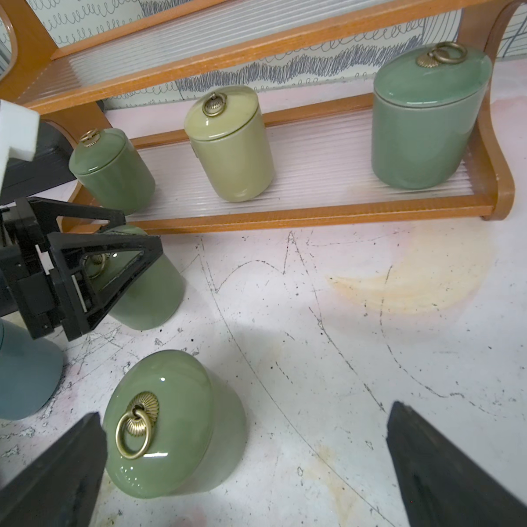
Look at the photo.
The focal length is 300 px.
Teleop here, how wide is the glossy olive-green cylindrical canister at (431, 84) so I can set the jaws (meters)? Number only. 0.079
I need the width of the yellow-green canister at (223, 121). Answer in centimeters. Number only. 7.4
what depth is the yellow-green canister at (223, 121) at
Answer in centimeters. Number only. 27.4
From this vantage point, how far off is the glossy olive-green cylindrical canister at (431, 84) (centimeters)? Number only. 21.5
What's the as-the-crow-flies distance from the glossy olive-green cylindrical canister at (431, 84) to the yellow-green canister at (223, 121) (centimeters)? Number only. 16.7
